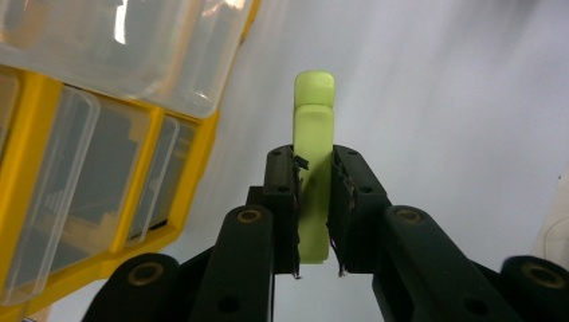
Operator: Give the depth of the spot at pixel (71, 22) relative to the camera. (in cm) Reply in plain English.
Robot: Depth: 14.9 cm.
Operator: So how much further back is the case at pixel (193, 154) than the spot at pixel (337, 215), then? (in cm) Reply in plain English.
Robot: The case at pixel (193, 154) sits 23.7 cm further back.
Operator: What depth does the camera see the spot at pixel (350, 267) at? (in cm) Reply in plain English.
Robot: 8.0 cm from the camera.
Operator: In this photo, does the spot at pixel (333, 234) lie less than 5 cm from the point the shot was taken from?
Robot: nope
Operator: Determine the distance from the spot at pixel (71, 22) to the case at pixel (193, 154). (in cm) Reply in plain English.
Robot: Best guess: 18.4 cm.
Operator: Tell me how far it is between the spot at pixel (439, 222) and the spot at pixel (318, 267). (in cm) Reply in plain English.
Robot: Around 14.3 cm.
